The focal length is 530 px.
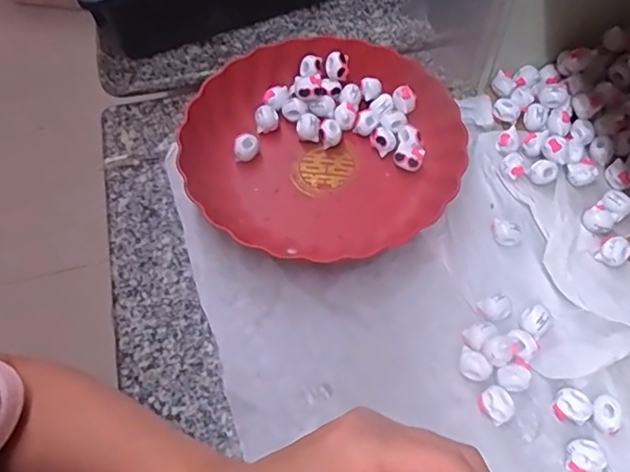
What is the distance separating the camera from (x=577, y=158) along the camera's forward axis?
0.47 m

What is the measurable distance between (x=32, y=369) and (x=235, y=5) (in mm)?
406

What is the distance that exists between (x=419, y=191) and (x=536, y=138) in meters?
0.12

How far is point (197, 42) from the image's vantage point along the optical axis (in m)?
0.59

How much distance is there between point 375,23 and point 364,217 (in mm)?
268

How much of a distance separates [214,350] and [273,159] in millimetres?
190

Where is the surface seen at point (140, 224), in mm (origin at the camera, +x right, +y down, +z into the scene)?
(-153, -11, 490)

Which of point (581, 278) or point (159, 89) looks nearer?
point (581, 278)

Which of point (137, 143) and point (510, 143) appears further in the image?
point (137, 143)

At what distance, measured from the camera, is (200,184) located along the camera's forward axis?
1.537 ft

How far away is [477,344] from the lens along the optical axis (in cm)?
39.9

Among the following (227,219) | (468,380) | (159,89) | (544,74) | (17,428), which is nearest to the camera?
(17,428)

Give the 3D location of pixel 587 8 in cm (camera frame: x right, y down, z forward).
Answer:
(25.1, -21.1, 46.7)

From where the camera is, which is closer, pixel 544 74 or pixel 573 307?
pixel 573 307

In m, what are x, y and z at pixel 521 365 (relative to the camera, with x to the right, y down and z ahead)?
(0.156, 0.098, 0.391)

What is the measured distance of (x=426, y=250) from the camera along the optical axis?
46.0cm

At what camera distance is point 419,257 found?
0.46 meters

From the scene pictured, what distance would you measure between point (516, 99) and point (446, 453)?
0.39 meters

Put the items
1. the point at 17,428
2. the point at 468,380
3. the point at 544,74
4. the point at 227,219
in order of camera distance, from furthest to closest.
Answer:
1. the point at 544,74
2. the point at 227,219
3. the point at 468,380
4. the point at 17,428

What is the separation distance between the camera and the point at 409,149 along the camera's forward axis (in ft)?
1.61

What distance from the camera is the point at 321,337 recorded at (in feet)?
1.39

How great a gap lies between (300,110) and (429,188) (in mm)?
150

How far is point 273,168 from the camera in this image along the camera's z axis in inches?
20.21
